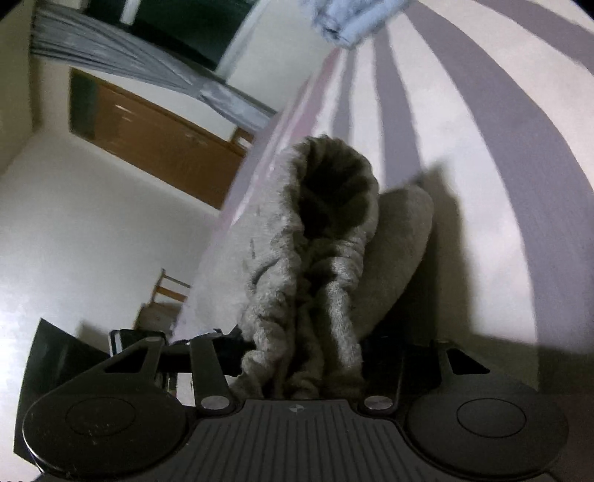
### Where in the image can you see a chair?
166,292

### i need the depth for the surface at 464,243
0.13m.

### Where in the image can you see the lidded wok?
Not in frame.

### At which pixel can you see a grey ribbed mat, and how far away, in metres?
Not in view.

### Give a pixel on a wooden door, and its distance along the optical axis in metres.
160,148, 2.07m

